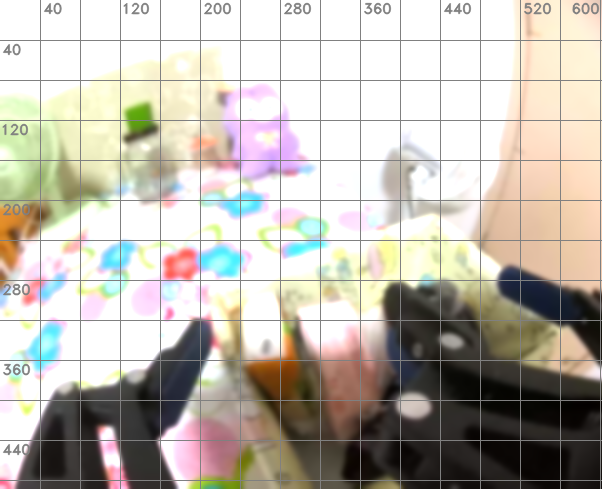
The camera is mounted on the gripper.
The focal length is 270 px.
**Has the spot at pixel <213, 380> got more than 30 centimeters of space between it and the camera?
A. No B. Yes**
A. No

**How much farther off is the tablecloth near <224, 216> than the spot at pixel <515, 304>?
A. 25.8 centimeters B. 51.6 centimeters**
A. 25.8 centimeters

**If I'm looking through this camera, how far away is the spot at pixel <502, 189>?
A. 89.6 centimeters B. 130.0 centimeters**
A. 89.6 centimeters

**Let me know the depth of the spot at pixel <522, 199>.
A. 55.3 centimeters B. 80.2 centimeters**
B. 80.2 centimeters

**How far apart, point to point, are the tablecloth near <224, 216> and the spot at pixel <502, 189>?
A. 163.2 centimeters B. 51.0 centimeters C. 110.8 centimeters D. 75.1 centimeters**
C. 110.8 centimeters

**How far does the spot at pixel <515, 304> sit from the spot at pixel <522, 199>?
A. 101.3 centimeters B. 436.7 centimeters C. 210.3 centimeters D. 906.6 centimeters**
A. 101.3 centimeters

